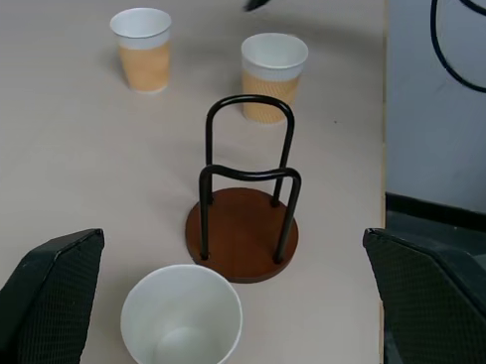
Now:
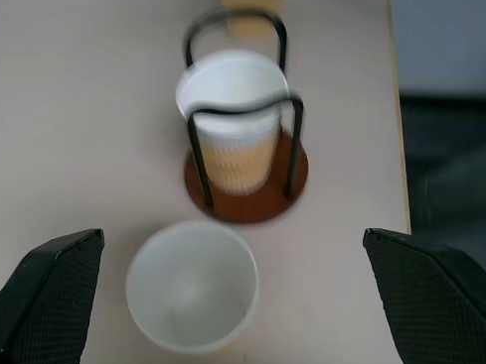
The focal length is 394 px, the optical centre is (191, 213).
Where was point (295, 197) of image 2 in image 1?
[283, 264]
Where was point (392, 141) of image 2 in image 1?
hidden
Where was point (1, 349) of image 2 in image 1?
on the gripper
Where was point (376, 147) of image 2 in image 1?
[359, 231]
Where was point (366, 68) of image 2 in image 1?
[358, 164]
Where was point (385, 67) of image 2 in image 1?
[374, 166]
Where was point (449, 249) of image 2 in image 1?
on the gripper
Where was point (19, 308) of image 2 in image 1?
on the gripper
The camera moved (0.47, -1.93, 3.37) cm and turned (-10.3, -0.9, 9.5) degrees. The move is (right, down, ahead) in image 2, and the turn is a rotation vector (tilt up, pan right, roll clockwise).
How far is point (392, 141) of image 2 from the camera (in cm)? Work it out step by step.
Same point in image 1: hidden, so can't triangulate
Depth ≈ 33.3 cm
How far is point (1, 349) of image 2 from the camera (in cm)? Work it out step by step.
Same point in image 1: it moves with the camera, so can't triangulate
Depth ≈ 5.8 cm
